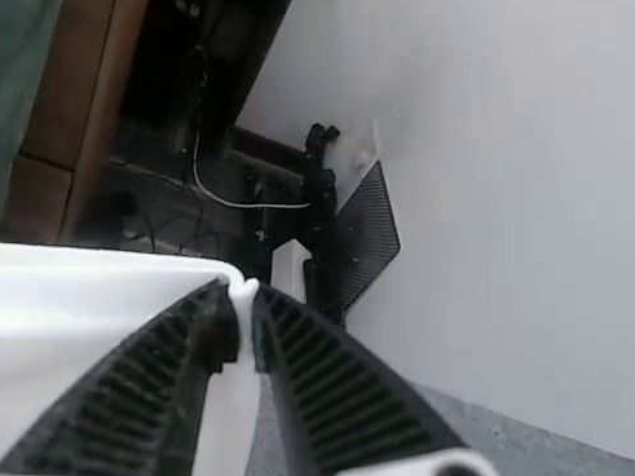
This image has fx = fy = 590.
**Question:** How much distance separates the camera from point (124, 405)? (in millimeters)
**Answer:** 90

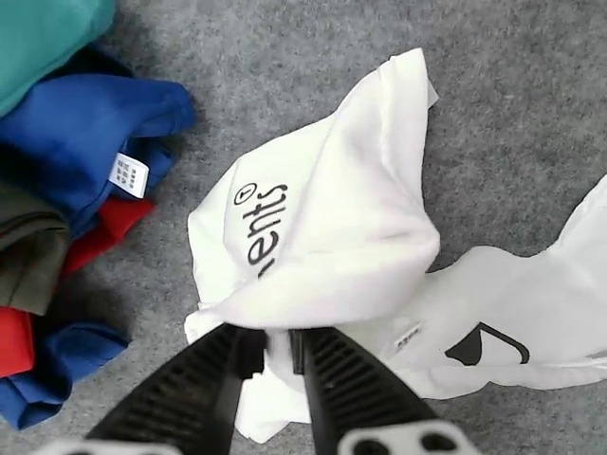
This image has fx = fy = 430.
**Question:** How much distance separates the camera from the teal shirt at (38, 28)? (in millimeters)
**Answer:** 152

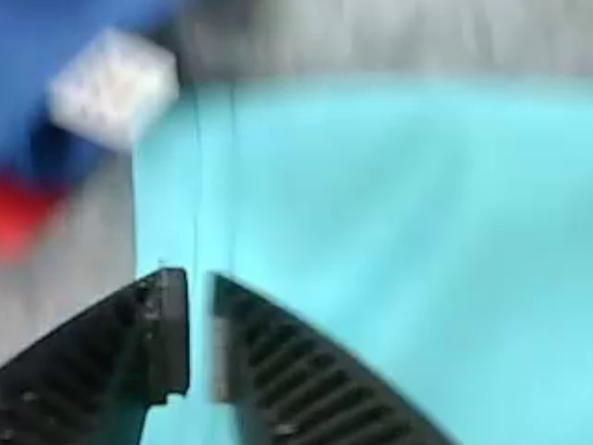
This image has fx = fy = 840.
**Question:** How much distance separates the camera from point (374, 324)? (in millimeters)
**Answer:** 165

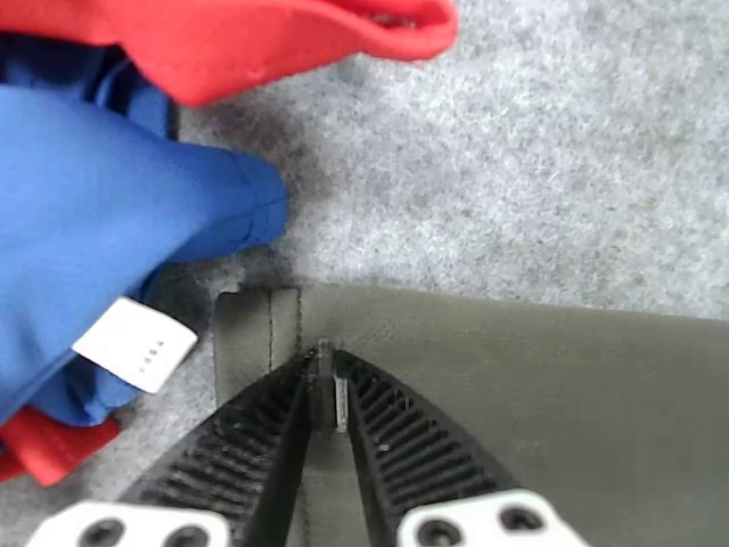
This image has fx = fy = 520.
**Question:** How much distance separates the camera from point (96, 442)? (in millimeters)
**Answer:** 119

